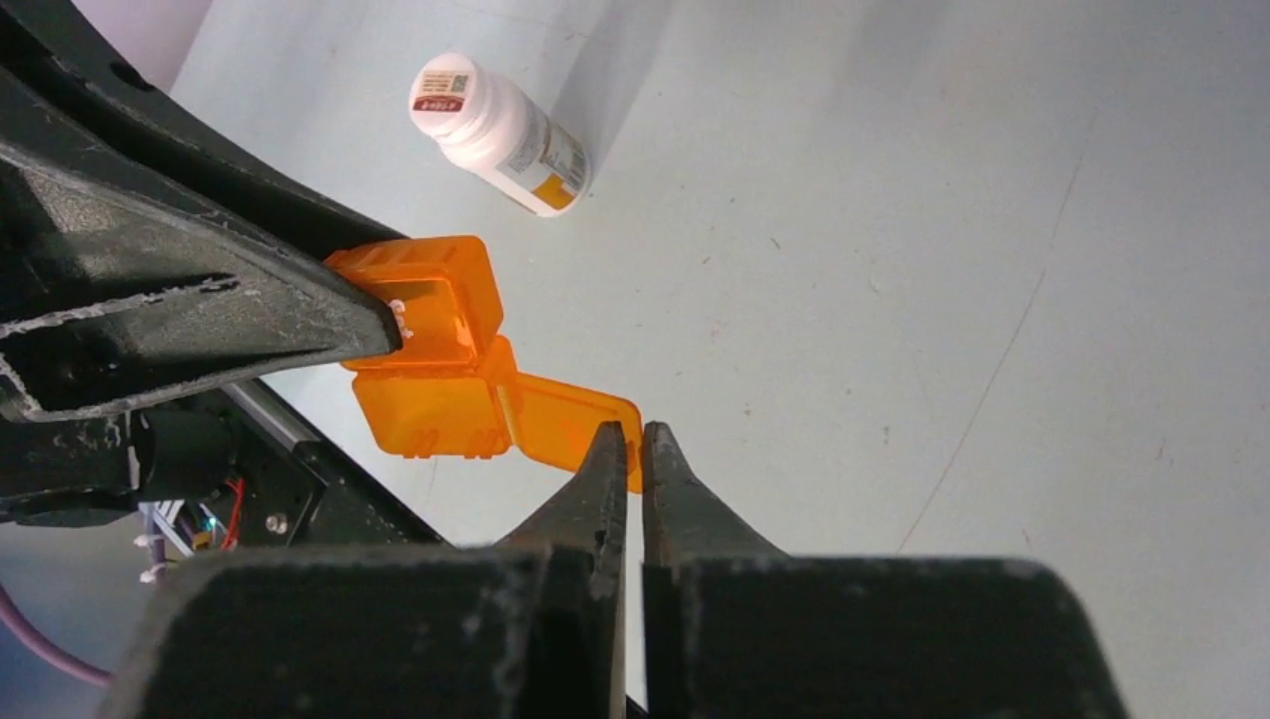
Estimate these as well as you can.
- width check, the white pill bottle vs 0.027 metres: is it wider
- yes
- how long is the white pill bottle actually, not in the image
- Roughly 0.107 metres at its longest.
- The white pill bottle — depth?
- Looks like 0.306 metres.
